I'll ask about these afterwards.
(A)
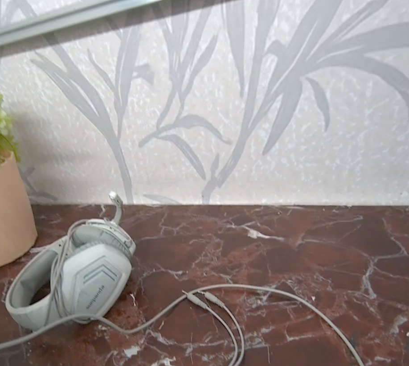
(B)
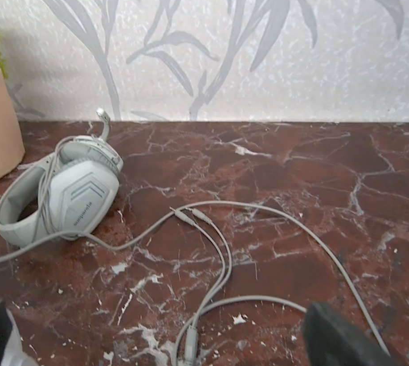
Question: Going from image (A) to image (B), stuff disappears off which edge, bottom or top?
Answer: Top

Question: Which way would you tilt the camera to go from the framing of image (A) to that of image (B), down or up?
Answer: Down

